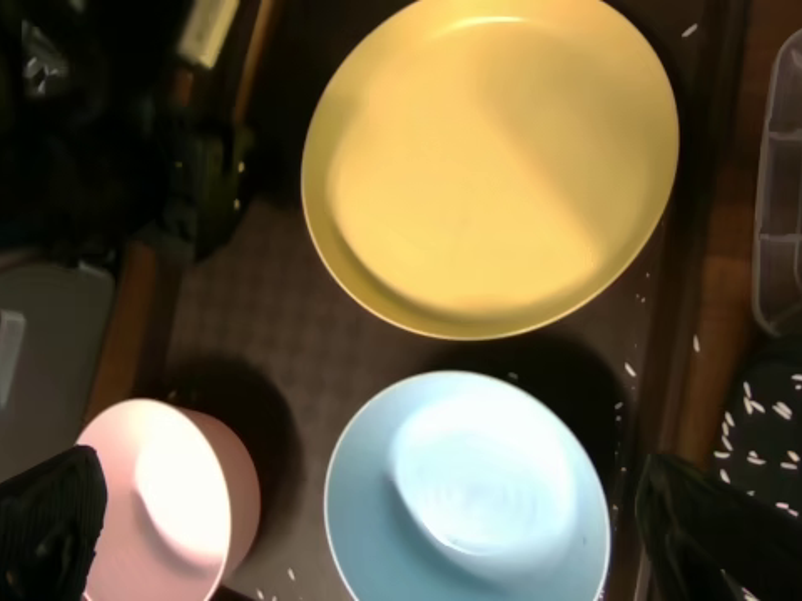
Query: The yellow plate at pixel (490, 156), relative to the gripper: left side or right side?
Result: The yellow plate at pixel (490, 156)? right.
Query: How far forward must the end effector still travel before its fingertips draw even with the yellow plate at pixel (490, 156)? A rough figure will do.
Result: Approx. 22 cm.
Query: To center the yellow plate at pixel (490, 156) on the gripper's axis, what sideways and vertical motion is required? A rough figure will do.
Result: Move the gripper 6 cm right and 2 cm up.
